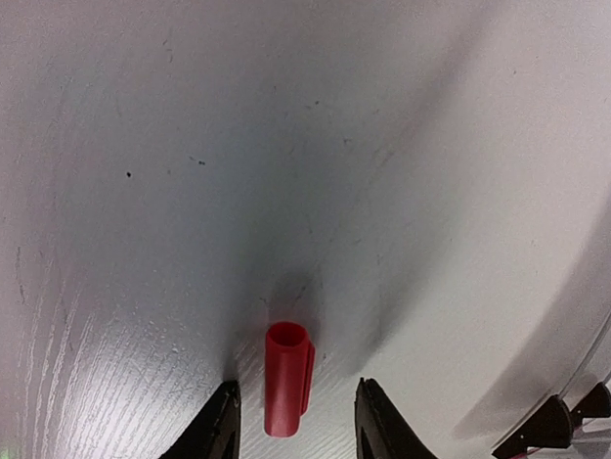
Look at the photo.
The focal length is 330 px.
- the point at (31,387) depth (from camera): 7.5 cm
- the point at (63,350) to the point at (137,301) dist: 3.3 cm
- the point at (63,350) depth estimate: 7.2 cm
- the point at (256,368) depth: 8.8 cm
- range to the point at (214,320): 7.9 cm
